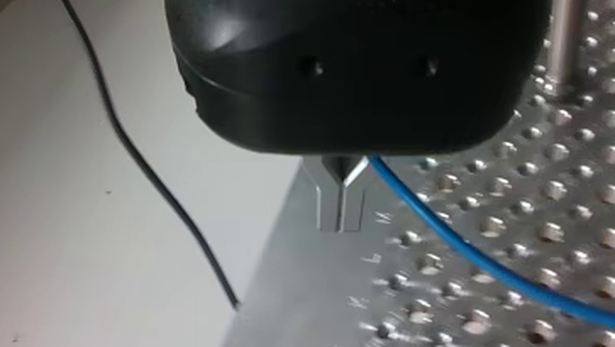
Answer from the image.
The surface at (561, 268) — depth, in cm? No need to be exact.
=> 18 cm
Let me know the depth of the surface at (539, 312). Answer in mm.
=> 177 mm
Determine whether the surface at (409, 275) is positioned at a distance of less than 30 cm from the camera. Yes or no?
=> yes
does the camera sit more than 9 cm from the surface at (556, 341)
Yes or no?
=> yes
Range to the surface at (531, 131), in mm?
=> 228 mm
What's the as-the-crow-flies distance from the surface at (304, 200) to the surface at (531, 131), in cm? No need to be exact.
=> 10 cm
